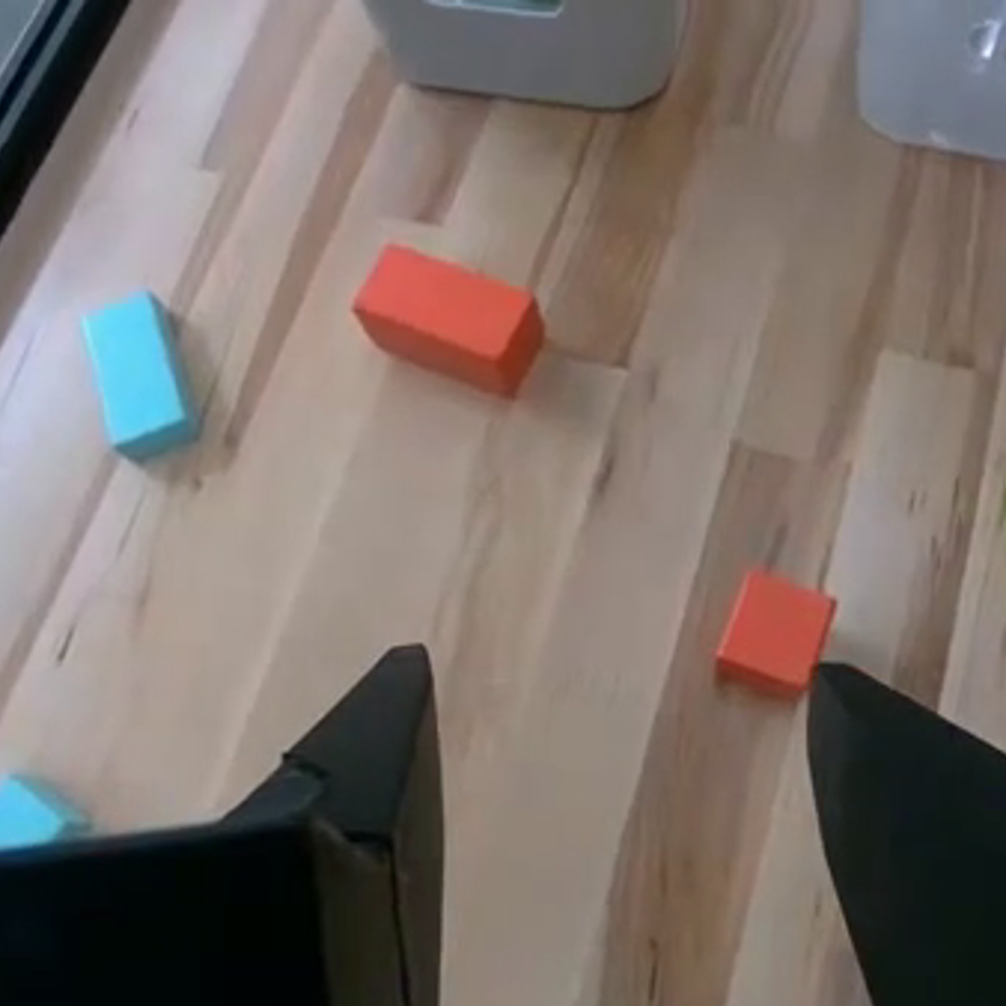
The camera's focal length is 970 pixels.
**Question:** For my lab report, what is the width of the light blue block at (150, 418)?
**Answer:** 3.0 centimetres.

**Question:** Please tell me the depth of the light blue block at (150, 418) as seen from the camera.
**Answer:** 35.4 centimetres.

